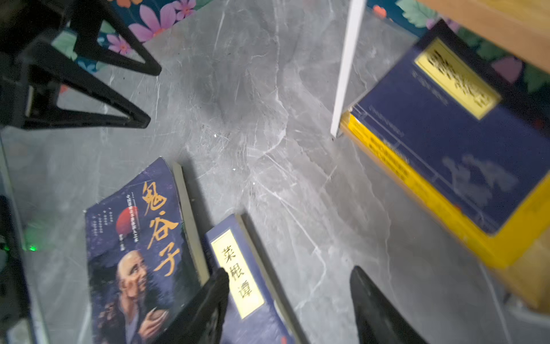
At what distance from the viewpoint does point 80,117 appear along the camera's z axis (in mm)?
162

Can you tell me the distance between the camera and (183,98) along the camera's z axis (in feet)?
1.190

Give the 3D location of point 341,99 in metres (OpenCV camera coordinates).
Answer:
(0.065, -0.075, 0.233)

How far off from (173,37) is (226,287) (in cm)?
51.6

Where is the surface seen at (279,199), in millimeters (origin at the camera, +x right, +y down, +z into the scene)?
(-11, 46, 282)

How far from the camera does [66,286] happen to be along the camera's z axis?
0.865 ft

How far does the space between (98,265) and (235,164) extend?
0.215 m

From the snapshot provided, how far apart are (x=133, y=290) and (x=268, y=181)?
209mm

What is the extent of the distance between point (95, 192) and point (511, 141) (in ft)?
1.826

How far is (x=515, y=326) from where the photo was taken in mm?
213

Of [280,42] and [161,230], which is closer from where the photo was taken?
[161,230]

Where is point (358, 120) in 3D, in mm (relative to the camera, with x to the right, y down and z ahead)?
(89, -53, 243)

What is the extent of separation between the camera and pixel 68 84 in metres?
0.136

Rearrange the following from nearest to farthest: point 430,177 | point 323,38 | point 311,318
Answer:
point 430,177, point 311,318, point 323,38

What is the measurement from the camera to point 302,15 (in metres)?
0.421

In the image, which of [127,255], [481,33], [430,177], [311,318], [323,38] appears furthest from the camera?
[323,38]

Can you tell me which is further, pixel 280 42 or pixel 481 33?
pixel 280 42

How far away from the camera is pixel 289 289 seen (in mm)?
242

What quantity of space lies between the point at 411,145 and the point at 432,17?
0.309 meters

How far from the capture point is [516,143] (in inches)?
7.93

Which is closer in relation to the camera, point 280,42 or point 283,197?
point 283,197

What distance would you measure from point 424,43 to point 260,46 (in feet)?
0.958

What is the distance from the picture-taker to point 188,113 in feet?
1.148
